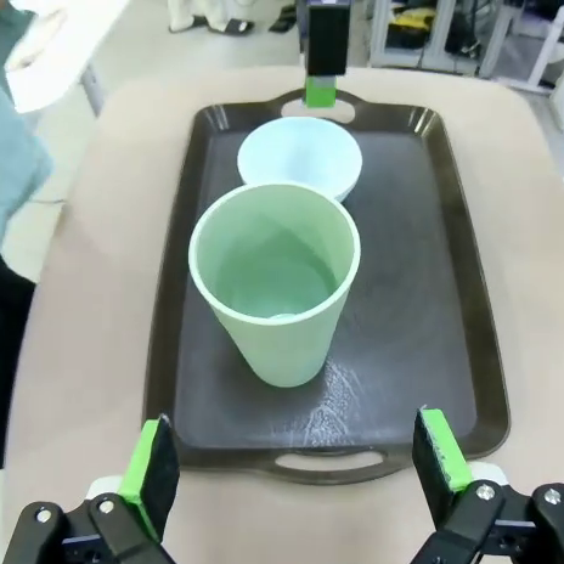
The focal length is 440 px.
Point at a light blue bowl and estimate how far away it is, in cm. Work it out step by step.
Position in the image: (299, 158)
Endpoints: (242, 144), (362, 166)
Apparent size = √((362 - 242)² + (166 - 144)²) = 122 px
True size ≈ 11.7 cm
Depth = focal length × true size / apparent size = 440 × 11.7 / 122 = 42.2 cm
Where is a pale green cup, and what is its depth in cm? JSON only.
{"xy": [274, 280], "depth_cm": 32.0}
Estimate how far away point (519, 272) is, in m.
0.421
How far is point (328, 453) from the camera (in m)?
0.332
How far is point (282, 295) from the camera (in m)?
0.339
